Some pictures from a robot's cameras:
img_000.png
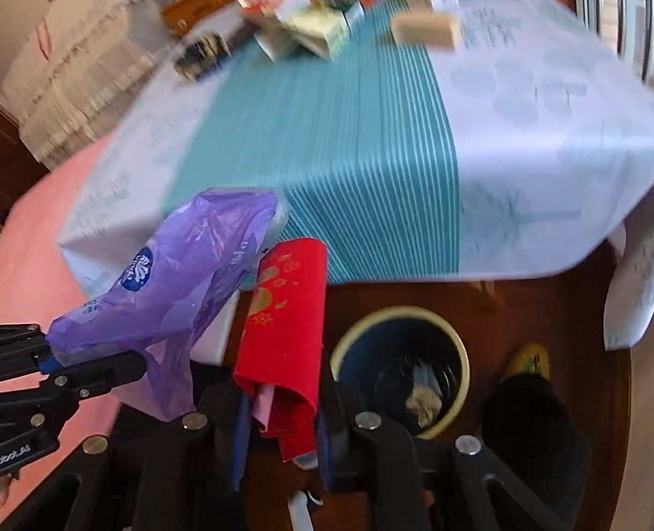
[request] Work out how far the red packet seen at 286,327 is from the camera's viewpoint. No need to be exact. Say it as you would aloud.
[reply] Ten centimetres
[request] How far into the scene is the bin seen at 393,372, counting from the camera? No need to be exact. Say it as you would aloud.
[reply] Seventy-five centimetres
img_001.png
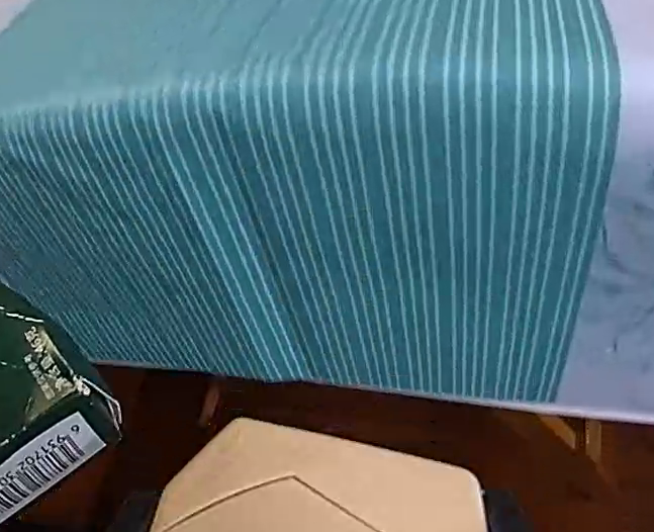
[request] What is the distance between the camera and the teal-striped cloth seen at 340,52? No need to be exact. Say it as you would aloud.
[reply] Sixteen centimetres
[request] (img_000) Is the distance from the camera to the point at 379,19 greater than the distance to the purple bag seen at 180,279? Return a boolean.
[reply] True
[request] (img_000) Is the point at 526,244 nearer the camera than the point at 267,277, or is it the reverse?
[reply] The point at 267,277
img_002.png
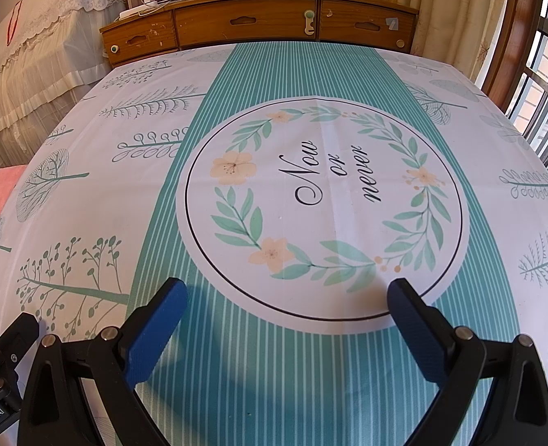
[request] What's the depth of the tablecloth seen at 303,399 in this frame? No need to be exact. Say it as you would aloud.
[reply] Eight centimetres
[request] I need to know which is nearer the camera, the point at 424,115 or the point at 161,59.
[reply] The point at 424,115
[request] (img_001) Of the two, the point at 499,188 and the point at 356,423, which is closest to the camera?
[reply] The point at 499,188
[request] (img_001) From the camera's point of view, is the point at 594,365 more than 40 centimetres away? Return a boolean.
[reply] False
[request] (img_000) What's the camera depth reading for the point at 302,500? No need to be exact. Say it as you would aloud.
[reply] Sixty-one centimetres
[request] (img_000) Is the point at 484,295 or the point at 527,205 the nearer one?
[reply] The point at 527,205
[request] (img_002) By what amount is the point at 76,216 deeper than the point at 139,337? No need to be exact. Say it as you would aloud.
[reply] Eight centimetres
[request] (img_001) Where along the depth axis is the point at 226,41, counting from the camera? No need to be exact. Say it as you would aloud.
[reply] Seventeen centimetres
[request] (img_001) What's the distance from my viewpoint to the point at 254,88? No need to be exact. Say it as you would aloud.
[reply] Sixteen centimetres
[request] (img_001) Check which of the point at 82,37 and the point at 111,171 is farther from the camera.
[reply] The point at 82,37
